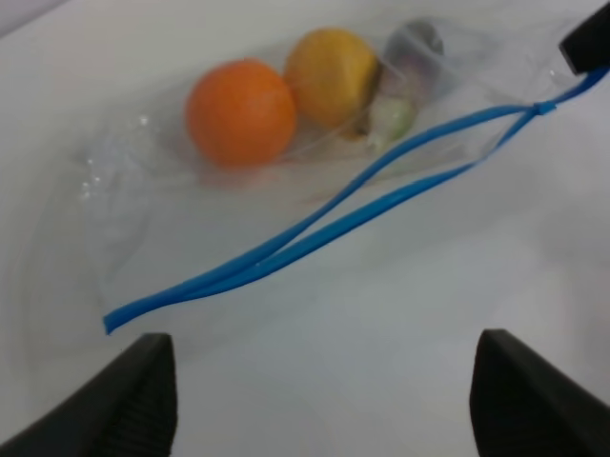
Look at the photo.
The point at <549, 324> is how far from the camera?
a) 18.4 centimetres
b) 11.5 centimetres
c) 7.2 centimetres
d) 29.4 centimetres
Answer: d
Tell me the distance between the point at <549, 324> and the point at <584, 235>.
a) 2.9 centimetres
b) 5.9 centimetres
Answer: b
Could you check which is nearer to the camera, the point at <331, 402> or the point at <584, 235>?
a) the point at <331, 402>
b) the point at <584, 235>
Answer: a
